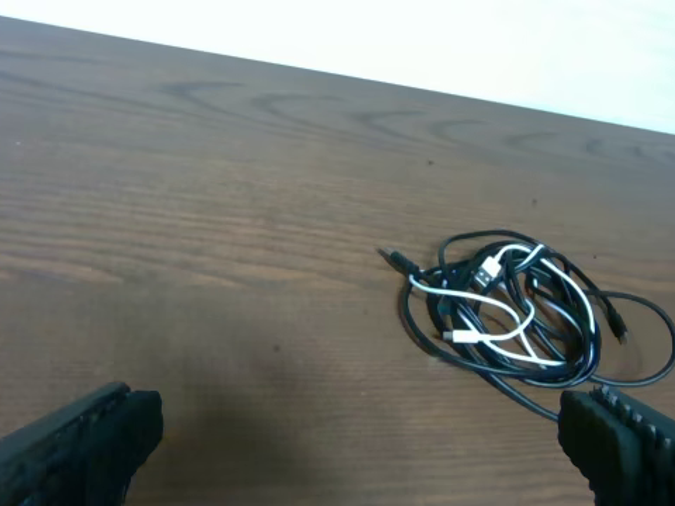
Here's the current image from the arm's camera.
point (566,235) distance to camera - 18 inches
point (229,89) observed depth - 19 inches
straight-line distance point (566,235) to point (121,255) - 16 inches
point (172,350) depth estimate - 11 inches
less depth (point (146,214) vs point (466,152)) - point (146,214)
